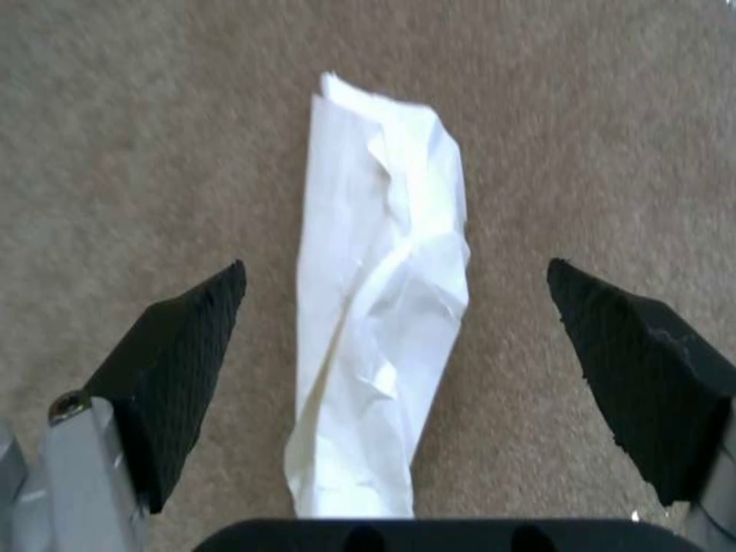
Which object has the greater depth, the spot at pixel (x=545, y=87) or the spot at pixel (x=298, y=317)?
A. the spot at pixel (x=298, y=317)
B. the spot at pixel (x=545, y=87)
B
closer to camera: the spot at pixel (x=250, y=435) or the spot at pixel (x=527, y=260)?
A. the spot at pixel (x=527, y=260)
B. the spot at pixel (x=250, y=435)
B
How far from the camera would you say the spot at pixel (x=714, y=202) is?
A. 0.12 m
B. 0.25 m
B
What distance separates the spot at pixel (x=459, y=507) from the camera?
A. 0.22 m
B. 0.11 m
A
